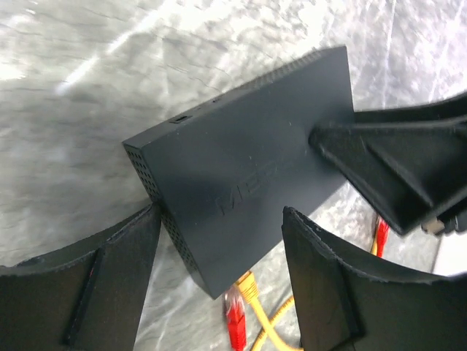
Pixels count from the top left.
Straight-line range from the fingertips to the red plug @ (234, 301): 3.8 inches.
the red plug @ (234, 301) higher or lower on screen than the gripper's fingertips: Lower.
